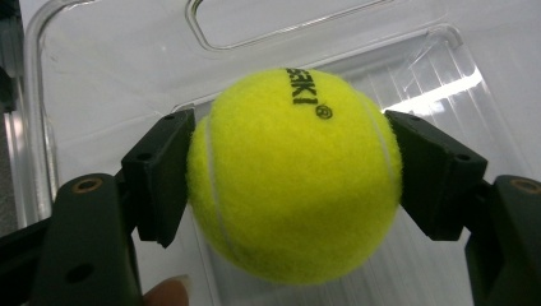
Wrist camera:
[request] Estimate how far the spot at pixel (x=318, y=51) lies from the spot at pixel (x=83, y=94) in the physical scene.
[reply] 4.9 inches
[request] I want to know how far the spot at pixel (x=163, y=96) is from the camera.
[reply] 5.6 inches
[request] Please give distance of the spot at pixel (x=163, y=96) from the spot at pixel (x=522, y=111).
[reply] 6.8 inches
[request] Give the 3D distance separating the spot at pixel (x=18, y=117) and the spot at pixel (x=442, y=38).
[reply] 8.7 inches
[request] How far into the scene is the spot at pixel (x=83, y=94), counting from the camera?
[reply] 5.7 inches
[request] What's the distance from my viewpoint to the spot at pixel (x=392, y=79)?
[reply] 5.3 inches
[request] Quick one: depth of the spot at pixel (x=18, y=117)?
[reply] 5.6 inches
